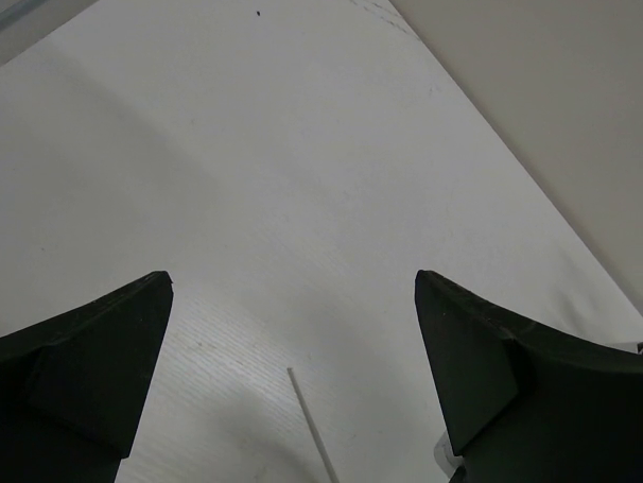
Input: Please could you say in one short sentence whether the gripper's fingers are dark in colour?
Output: Yes, the gripper's fingers are dark.
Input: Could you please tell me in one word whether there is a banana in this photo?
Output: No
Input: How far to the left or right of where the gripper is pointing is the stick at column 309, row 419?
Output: Right 0.8 centimetres
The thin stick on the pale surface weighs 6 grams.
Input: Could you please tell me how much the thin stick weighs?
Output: It weighs 6 grams.
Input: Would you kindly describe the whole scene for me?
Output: Two dark gripper fingers reach in from the left and right edges over a pale, mostly empty surface. A thin, light-coloured stick-like object lies near the bottom between them, and part of a rounded pale object shows beside the right finger. A plain beige area fills the upper right corner.
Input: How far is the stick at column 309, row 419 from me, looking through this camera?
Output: 30.9 centimetres
